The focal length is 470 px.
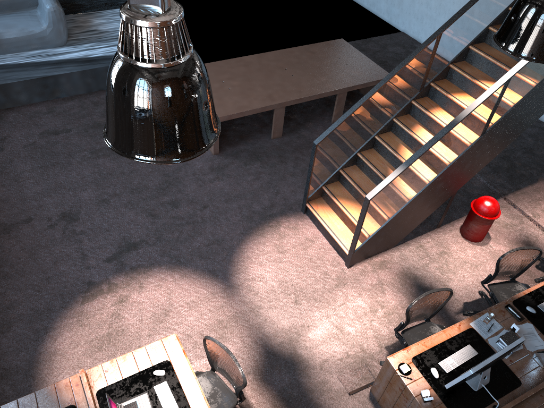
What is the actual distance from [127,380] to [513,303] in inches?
163

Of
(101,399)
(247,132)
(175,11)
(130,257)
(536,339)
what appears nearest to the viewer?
(175,11)

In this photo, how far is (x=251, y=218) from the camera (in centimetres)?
685

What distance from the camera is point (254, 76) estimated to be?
8.33 metres

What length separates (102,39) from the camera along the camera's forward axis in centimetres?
943

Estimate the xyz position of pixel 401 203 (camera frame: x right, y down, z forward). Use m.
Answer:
(1.64, 0.00, 5.96)

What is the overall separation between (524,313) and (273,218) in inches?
133

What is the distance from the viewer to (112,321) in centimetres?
549

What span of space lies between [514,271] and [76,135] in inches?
271

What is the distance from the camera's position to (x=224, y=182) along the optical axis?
736 centimetres

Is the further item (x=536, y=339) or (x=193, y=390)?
(x=536, y=339)

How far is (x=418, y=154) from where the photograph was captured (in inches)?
212

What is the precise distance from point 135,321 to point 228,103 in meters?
3.78

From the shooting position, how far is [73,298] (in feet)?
18.6

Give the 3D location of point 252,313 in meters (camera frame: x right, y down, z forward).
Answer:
(-0.23, 1.33, 5.71)

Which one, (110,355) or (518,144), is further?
(518,144)

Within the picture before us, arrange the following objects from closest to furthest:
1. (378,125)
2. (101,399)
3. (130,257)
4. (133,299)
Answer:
(101,399) → (133,299) → (130,257) → (378,125)

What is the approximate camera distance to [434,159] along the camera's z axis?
5.64 metres

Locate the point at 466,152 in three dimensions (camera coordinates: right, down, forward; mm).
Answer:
(2432, -642, 5900)

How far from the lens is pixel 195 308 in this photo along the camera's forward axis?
224 inches

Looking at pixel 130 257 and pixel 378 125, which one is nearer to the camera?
pixel 130 257

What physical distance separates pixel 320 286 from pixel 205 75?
15.5ft

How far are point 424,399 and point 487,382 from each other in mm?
657
